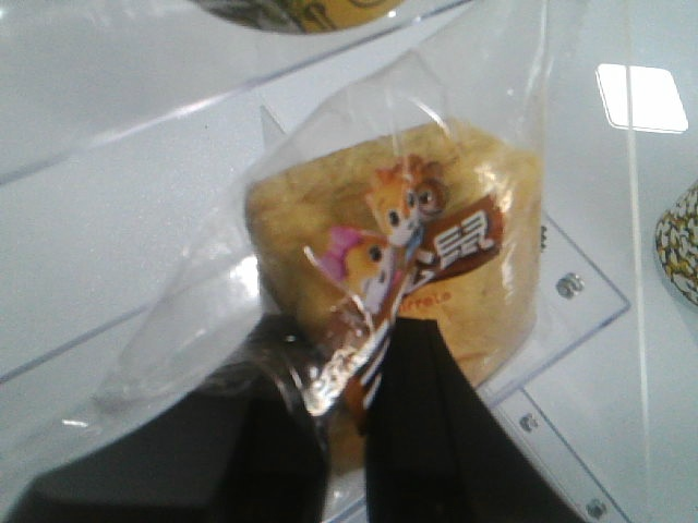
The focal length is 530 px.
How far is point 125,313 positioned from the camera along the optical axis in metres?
0.281

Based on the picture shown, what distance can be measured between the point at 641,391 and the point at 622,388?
0.037 ft

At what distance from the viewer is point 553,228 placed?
0.340 m

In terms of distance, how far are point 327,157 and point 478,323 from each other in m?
0.059

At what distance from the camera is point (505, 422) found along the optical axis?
0.277m

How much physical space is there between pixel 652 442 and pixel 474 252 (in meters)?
0.219

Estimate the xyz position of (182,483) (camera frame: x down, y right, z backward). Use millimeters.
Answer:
(29, -20, -64)

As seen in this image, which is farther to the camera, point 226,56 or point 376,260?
point 226,56

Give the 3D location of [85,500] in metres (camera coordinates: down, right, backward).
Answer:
(0.029, -0.029, -0.059)

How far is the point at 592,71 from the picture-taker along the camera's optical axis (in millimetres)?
418

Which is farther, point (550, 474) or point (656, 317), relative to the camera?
point (656, 317)

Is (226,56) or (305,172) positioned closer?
(305,172)

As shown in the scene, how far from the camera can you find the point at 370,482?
92 mm

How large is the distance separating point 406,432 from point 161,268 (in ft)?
0.805

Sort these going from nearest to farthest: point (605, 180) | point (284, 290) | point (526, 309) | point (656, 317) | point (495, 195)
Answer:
1. point (284, 290)
2. point (495, 195)
3. point (526, 309)
4. point (656, 317)
5. point (605, 180)

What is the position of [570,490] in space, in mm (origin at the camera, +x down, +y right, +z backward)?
(124, 108, -264)

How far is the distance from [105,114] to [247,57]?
0.343ft

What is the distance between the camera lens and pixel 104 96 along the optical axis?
0.352 metres

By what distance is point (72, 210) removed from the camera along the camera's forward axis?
308 millimetres

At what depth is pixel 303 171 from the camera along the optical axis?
122 mm

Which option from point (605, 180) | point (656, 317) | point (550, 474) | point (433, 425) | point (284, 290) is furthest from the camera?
point (605, 180)

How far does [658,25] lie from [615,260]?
9.72 inches

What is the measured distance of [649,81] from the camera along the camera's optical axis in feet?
1.373
